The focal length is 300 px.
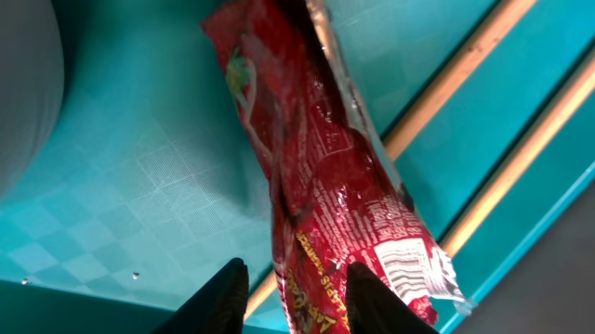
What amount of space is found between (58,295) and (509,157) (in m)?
0.180

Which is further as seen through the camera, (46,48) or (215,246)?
(215,246)

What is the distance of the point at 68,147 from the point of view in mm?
93

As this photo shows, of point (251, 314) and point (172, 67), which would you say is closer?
point (172, 67)

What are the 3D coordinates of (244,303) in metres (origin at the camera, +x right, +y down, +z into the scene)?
(-0.017, 0.043, 0.095)

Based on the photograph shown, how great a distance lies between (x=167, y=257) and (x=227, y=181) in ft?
0.136

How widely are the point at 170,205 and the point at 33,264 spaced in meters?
0.058

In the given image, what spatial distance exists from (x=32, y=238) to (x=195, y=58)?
0.089 m

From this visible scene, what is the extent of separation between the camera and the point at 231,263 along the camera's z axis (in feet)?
0.290

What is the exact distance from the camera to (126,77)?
86 mm

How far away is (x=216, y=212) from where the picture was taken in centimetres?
10.9

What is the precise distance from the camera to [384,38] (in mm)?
88

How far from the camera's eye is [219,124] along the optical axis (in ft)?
0.311

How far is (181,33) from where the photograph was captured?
0.082 m

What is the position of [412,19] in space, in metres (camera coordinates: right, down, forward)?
(0.033, -0.043, 0.087)

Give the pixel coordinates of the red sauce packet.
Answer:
(316, 177)

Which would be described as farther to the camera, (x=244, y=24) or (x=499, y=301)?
(x=499, y=301)

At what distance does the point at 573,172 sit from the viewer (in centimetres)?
10.3
